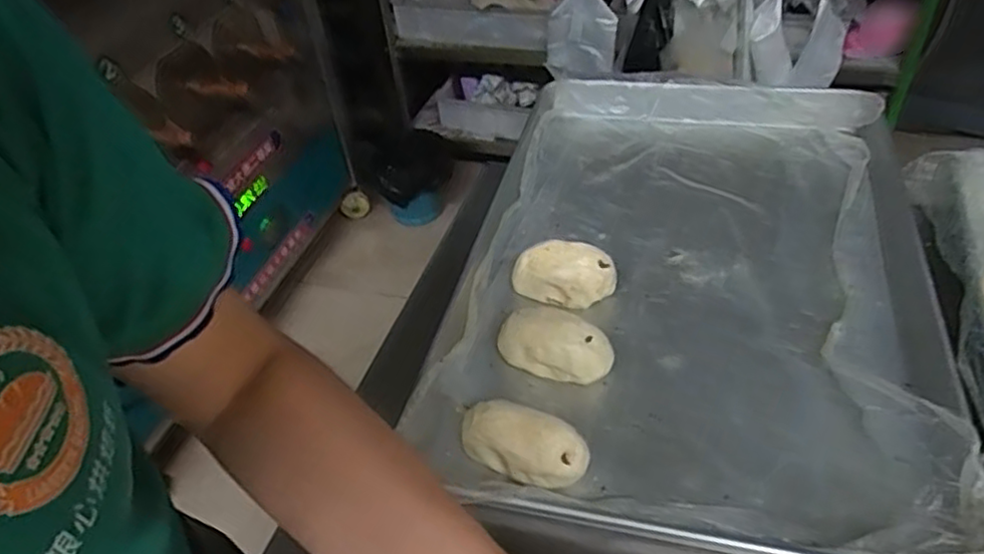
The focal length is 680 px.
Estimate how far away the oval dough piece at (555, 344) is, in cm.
59.6
